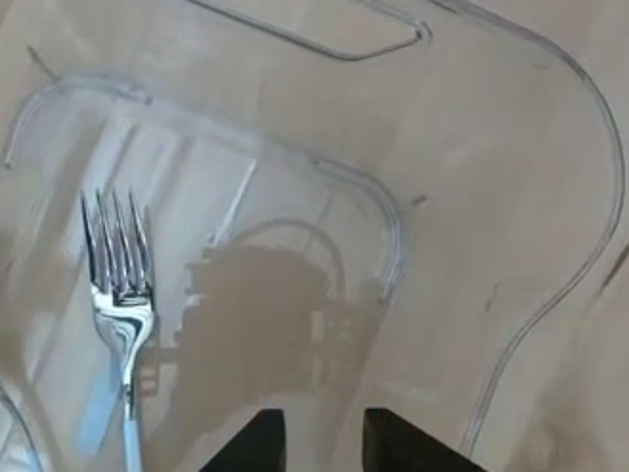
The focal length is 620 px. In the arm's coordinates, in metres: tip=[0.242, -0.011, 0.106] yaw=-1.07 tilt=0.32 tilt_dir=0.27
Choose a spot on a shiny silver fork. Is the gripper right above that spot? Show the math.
Shiny silver fork: pixel (117, 310)
Where the gripper would land: (270, 365)
Error right in the picture ≈ -0.054 m
Error up in the picture ≈ 0.020 m
Picture right, in the arm's axes = (cos(yaw), sin(yaw)) = (cos(-1.07), sin(-1.07)) = (0.480, -0.877)
Picture up, in the arm's axes = (-sin(yaw), cos(yaw)) = (0.877, 0.480)
Move = error right × picture right + error up × picture up = -0.054 × (0.480, -0.877) + 0.020 × (0.877, 0.480) = (-0.008, 0.057) m
New position = tip + move = (0.242, -0.011) + (-0.008, 0.057) = (0.234, 0.046) m
Distance to move = √((-0.008)² + 0.057²) = 0.058 m
Lined up (within 0.02 m)? 0.058 ≥ 0.02, so no
